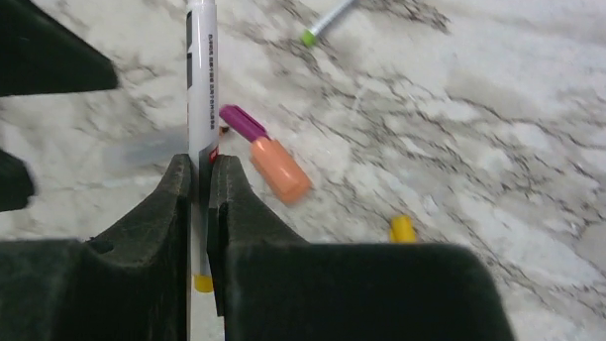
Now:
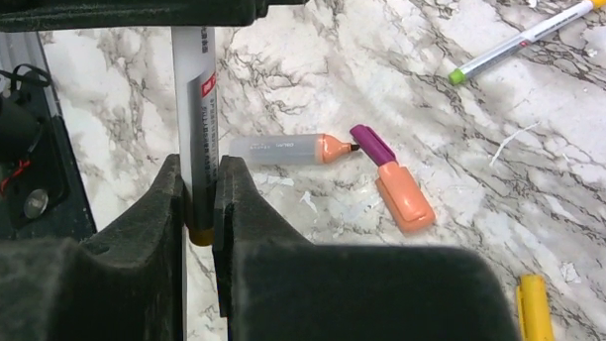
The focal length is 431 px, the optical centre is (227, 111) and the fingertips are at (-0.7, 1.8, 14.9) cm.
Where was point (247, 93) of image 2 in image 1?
[111, 94]
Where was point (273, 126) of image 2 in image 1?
[144, 123]
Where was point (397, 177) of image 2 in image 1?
[270, 151]
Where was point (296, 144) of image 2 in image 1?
[167, 139]
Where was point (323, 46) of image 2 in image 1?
[178, 29]
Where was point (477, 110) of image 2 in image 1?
[331, 67]
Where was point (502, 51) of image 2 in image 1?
[342, 4]
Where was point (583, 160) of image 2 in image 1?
[425, 96]
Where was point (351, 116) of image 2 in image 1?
[217, 97]
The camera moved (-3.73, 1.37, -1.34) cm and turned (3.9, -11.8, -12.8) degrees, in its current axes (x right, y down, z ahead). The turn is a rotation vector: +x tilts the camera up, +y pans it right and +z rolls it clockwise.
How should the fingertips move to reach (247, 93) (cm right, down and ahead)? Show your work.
In image 1: (111, 94)
Lens distortion: small
Without the rotation = (111, 94) rotated by (-3.9, 11.8, 12.8) degrees = (205, 109)
Parallax in x = 205 - 247 = -42 px
Pixels from centre = 205 - 227 = -22 px
Depth = (focal length · move right - pixels from centre · move ahead) / parallax = (431 · (-3.73) - (-22) · (-1.34)) / (-42) = (-1607.63 - 29.48) / (-42) = -1637.11 / (-42) = 39.0 cm
Right of the camera = (x - centre x) · depth / focal length = (247 - 227) · 39.0 / 431 = 1.8 cm
Down from the camera = (y - centre y) · depth / focal length = (93 - 111) · 39.0 / 431 = -1.6 cm
Offset = (right, down, depth) - fingertips = (1.8, -1.6, 39.0) - (-0.7, 1.8, 14.9) = (2.5, -3.4, 24.1) cm
Is that point where the fingertips would close? no
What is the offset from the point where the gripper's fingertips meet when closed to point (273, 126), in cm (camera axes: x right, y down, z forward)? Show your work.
In image 1: (144, 123)
Lens distortion: small
Without the rotation = (144, 123) rotated by (-3.9, 11.8, 12.8) degrees = (229, 143)
Parallax in x = 229 - 273 = -44 px
Pixels from centre = 229 - 227 = 2 px
Depth = (focal length · move right - pixels from centre · move ahead) / parallax = (431 · (-3.73) - 2 · (-1.34)) / (-44) = (-1607.63 - (-2.68)) / (-44) = -1604.95 / (-44) = 36.5 cm
Right of the camera = (x - centre x) · depth / focal length = (273 - 227) · 36.5 / 431 = 3.9 cm
Down from the camera = (y - centre y) · depth / focal length = (126 - 111) · 36.5 / 431 = 1.3 cm
Offset = (right, down, depth) - fingertips = (3.9, 1.3, 36.5) - (-0.7, 1.8, 14.9) = (4.6, -0.5, 21.6) cm
Is that point where the fingertips would close? no
